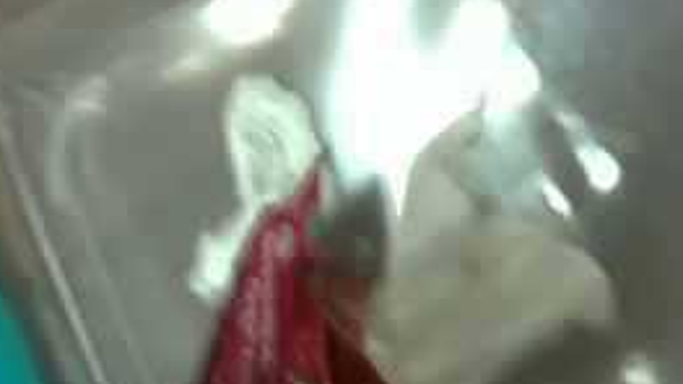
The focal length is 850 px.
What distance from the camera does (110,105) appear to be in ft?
0.79

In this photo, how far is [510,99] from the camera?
0.23 m

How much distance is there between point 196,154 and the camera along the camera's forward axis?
9.35 inches

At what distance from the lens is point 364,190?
23.1cm

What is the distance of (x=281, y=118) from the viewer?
0.766 feet

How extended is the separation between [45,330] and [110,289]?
2.3cm

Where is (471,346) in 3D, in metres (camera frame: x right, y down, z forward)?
(0.034, 0.041, 0.225)

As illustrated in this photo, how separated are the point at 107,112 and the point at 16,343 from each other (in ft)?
0.24

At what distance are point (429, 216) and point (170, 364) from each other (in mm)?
85

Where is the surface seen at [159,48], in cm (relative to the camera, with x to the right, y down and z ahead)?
(-5.1, -4.0, 23.8)

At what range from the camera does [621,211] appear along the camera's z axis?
0.22 m

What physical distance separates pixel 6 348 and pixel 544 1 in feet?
0.59

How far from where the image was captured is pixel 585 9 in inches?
8.88

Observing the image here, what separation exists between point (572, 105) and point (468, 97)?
0.087ft

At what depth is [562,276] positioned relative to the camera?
0.22 m

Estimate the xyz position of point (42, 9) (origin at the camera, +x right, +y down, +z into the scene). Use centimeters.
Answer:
(-8.2, -5.0, 23.4)

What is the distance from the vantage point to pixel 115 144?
240 millimetres

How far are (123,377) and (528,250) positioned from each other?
11.9cm
